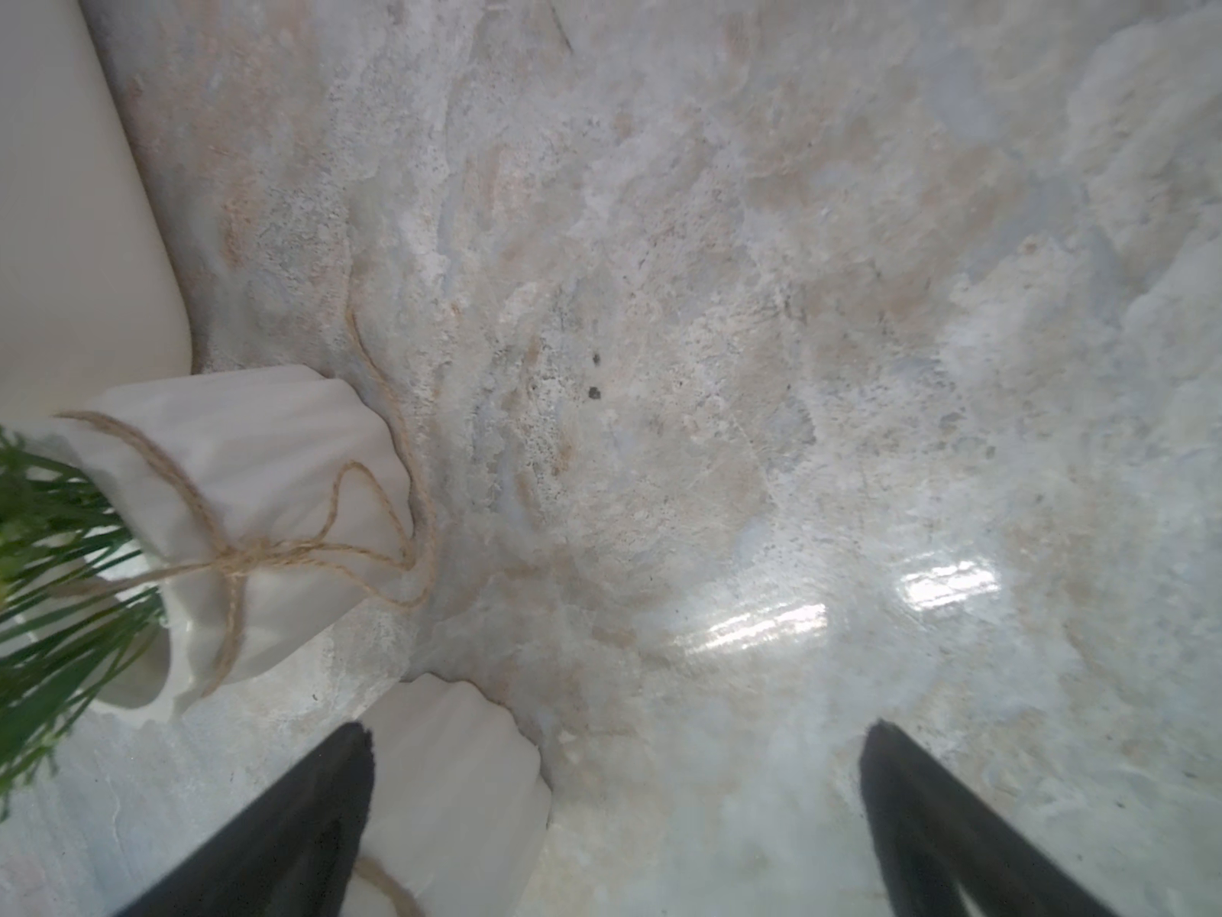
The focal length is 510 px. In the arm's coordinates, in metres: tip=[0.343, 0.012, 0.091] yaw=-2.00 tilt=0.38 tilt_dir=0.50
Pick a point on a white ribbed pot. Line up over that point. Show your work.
White ribbed pot: at (261, 434)
Going straight down, the gripper lands at: (708, 555)
Offset right in the picture ~ -0.134 m
Offset up in the picture ~ 0.040 m
Picture right, in the arm's axes = (cos(yaw), sin(yaw)) = (cos(-2.00), sin(-2.00)) = (-0.416, -0.909)
Picture up, in the arm's axes = (-sin(yaw), cos(yaw)) = (0.909, -0.416)
Move = offset right * picture right + offset up * picture up = -0.134 * (-0.416, -0.909) + 0.040 * (0.909, -0.416) = (0.092, 0.105) m
Target = tip + move = (0.343, 0.012) + (0.092, 0.105) = (0.435, 0.117) m
Length of the move = sqrt(0.092**2 + 0.105**2) = 0.140 m
Lined up before the move (within 0.02 m)? 0.140 >= 0.02, so no
